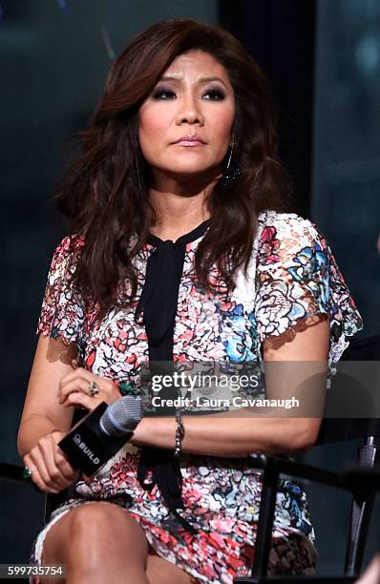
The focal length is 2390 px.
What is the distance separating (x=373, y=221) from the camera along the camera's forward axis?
761cm

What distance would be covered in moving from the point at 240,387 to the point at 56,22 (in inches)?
122

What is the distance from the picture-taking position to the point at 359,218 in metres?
7.66

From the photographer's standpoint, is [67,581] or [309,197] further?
[309,197]

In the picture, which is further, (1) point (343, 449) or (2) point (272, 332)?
(1) point (343, 449)

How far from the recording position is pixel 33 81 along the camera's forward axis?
8.30 m

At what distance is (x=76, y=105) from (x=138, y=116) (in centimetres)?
236

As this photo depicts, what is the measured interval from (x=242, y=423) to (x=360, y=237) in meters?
2.62

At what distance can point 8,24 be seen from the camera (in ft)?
26.9

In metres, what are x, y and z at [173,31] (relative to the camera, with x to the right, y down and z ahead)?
(-0.04, -0.63, 5.79)

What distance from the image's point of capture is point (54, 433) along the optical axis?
16.4ft

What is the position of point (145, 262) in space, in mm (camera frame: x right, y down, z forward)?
(-108, -71, 5836)

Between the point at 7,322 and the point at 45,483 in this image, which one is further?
the point at 7,322

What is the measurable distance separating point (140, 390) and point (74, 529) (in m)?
0.82

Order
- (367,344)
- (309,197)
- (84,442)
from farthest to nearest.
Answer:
(309,197), (367,344), (84,442)

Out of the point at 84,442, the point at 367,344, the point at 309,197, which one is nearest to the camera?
the point at 84,442

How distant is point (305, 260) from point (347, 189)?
7.37 ft

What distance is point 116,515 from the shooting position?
473 cm

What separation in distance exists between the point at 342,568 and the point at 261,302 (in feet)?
8.52

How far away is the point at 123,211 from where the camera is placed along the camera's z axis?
603 cm

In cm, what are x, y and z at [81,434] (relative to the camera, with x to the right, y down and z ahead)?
(-20, 27, 453)

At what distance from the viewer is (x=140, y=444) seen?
5121 millimetres

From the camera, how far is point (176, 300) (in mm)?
5562
